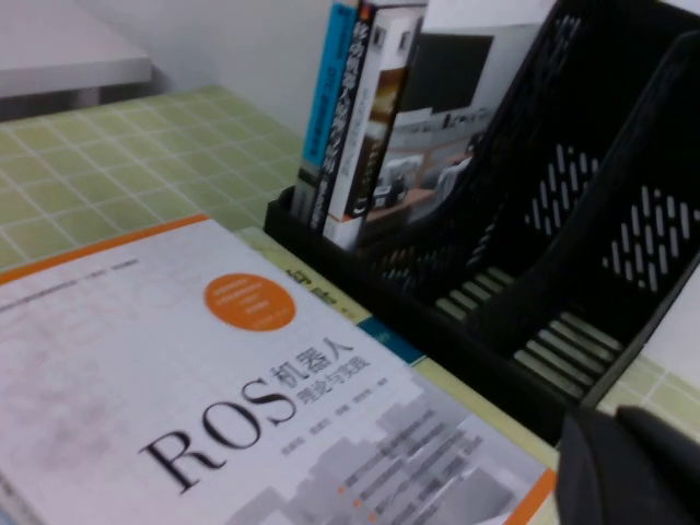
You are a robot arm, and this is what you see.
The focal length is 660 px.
From this vantage point, how far off is the spot at [108, 505]?
Answer:
roughly 0.240 m
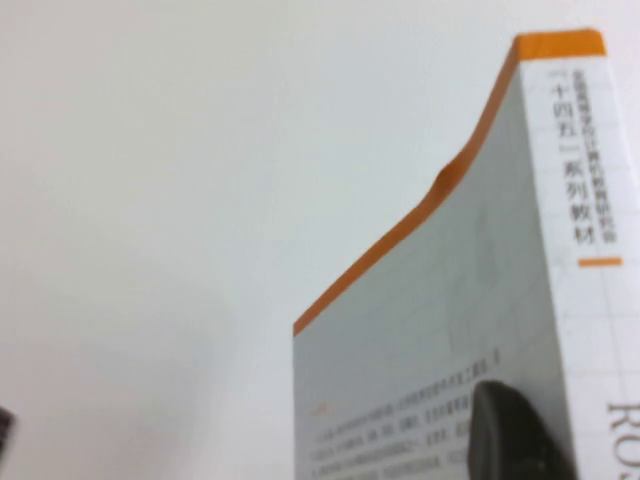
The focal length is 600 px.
From this vantage point, how far off is the spot at [388, 74]?
Answer:
roughly 0.405 m
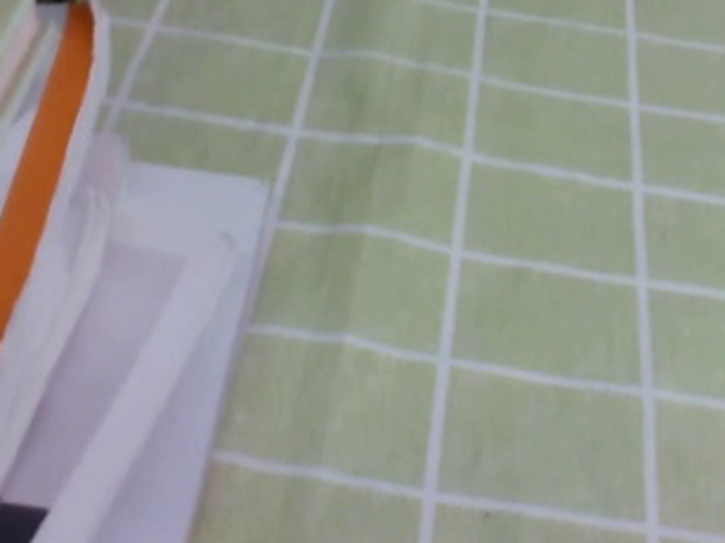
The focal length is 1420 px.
From this vantage point, how far off is the spot at [223, 326]?
Answer:
roughly 0.338 m
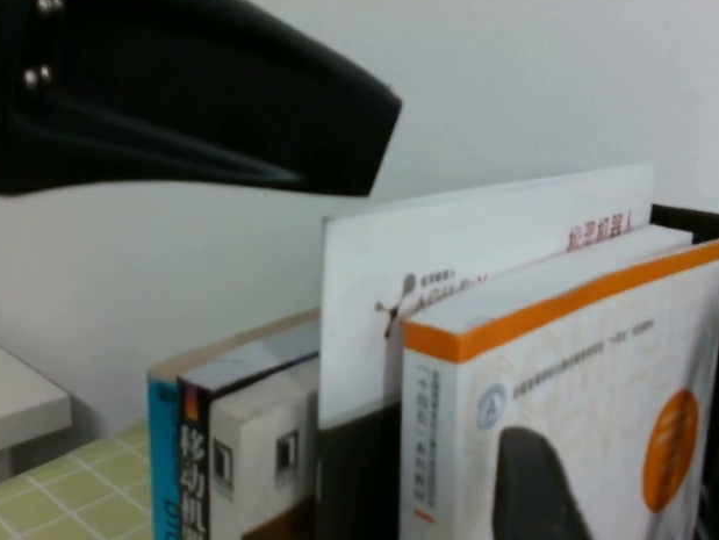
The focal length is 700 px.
From this vantage point, how far off is the spot at [94, 506]?
Answer:
roughly 0.500 m
